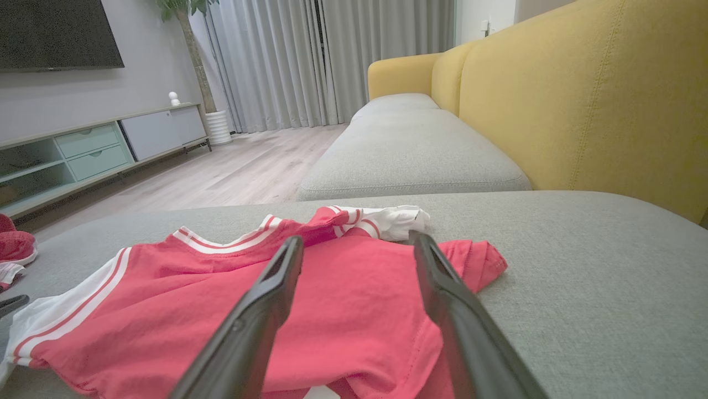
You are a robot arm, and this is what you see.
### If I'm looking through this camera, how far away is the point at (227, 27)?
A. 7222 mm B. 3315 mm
B

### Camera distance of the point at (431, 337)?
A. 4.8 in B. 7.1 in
B

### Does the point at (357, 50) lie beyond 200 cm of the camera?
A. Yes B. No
A

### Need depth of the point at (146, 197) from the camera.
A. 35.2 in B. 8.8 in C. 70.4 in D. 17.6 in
C

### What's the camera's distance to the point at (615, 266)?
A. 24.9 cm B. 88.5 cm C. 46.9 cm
A

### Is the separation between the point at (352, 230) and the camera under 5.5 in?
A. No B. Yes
A

